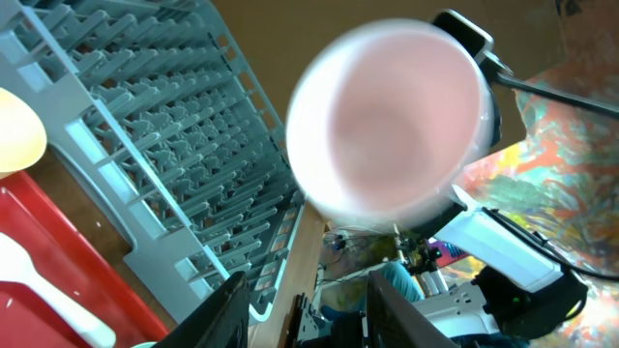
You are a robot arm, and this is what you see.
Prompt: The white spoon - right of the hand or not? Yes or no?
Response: No

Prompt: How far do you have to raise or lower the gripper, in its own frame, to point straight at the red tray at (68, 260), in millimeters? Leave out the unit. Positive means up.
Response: -143

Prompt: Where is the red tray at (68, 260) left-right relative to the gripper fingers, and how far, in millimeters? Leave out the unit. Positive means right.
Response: -244

